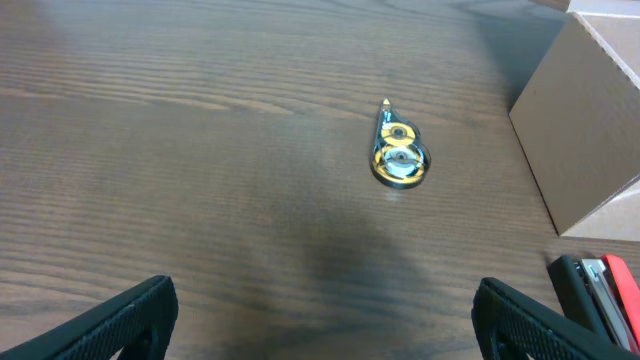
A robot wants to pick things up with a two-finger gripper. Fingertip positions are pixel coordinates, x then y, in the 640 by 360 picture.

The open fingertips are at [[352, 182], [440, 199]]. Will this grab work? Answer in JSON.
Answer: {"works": false, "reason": "slips"}

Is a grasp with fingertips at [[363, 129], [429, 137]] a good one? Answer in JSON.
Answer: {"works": true}

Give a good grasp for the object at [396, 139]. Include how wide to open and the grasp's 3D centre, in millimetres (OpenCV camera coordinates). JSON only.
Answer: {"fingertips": [[363, 134], [441, 149]], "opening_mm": 68, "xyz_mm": [68, -34, 282]}

